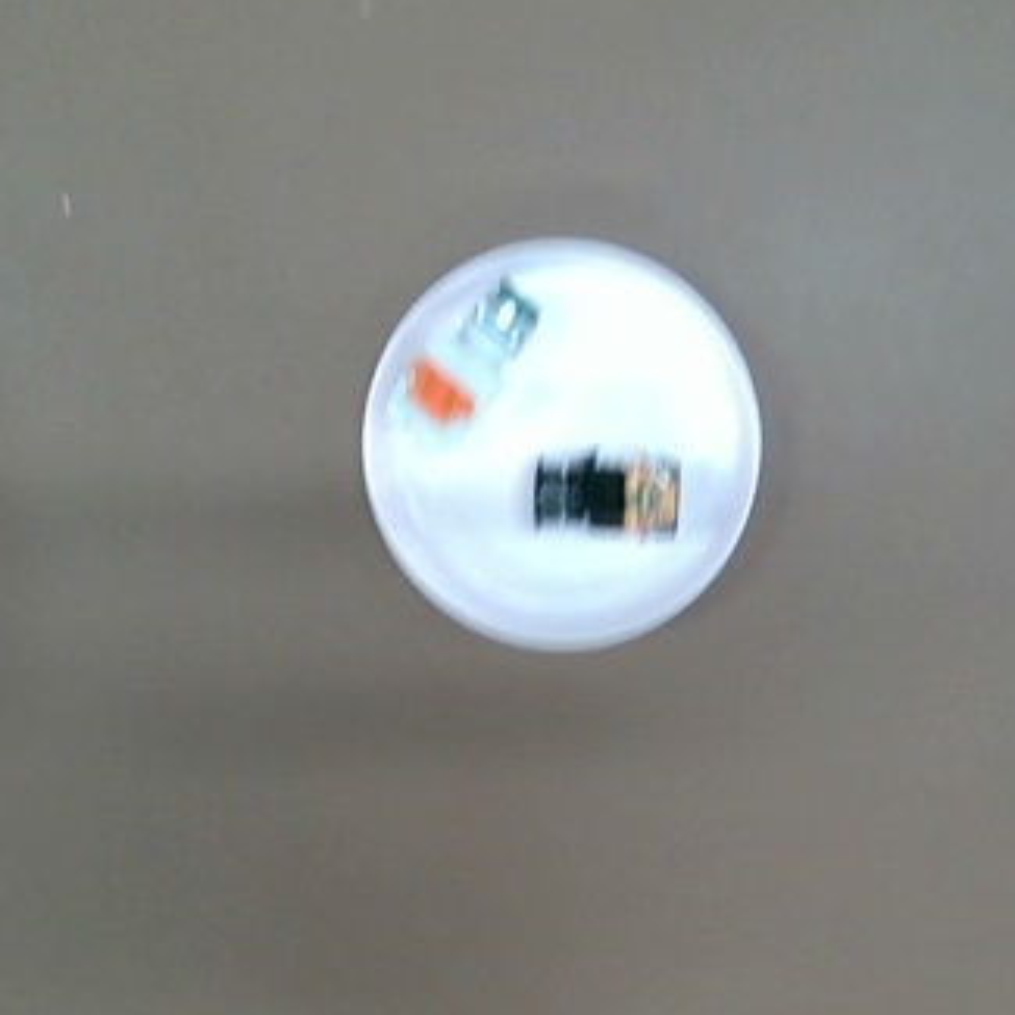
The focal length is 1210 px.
Query: Would the white plate at pixel (629, 366) make it through a 8 centimetres-wide passage?
Result: No.
Query: Please tell me the depth of the white plate at pixel (629, 366) as seen from the camera. [cm]
Result: About 56.2 centimetres.
